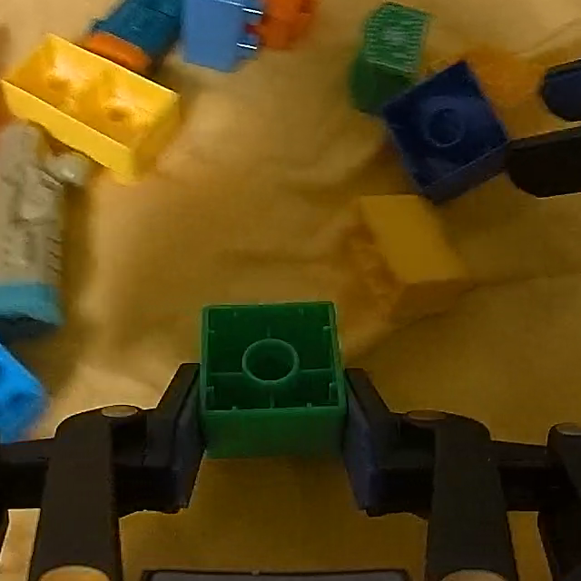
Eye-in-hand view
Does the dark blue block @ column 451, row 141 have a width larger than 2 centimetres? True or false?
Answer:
true
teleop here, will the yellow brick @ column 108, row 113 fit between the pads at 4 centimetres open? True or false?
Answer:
true
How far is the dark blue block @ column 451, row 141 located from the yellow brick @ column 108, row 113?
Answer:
roughly 10.0 centimetres
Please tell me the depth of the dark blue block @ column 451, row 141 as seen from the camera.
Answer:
roughly 19.0 centimetres
